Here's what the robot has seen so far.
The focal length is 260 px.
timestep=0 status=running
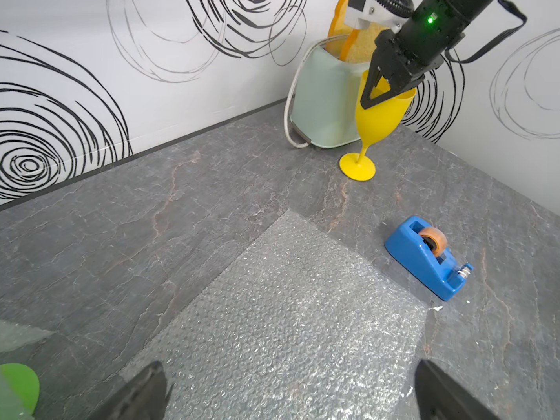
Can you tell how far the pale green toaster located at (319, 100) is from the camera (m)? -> ~0.502 meters
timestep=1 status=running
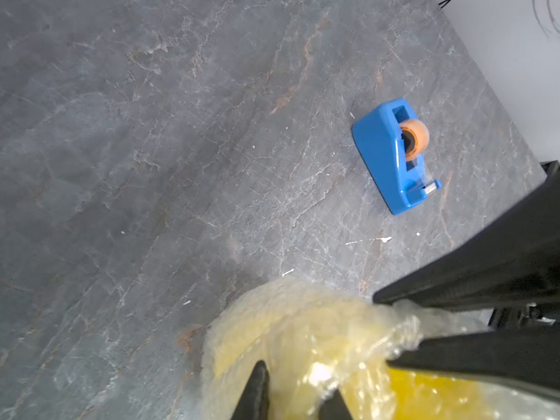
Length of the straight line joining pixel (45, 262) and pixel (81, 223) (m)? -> ~0.032 meters
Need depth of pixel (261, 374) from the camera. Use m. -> ~0.083 meters
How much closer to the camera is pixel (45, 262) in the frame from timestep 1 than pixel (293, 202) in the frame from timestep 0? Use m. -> 0.274 meters
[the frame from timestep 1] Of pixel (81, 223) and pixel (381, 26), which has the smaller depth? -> Pixel (81, 223)
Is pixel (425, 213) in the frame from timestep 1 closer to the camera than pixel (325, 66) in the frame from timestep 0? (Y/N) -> Y
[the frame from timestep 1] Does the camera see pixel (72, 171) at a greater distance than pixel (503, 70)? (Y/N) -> N
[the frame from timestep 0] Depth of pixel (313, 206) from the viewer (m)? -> ~0.461 meters
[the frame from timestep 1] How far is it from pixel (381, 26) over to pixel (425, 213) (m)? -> ~0.271 meters
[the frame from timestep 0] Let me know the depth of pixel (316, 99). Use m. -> ~0.505 meters
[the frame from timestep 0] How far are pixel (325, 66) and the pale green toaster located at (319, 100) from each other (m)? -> ~0.056 meters
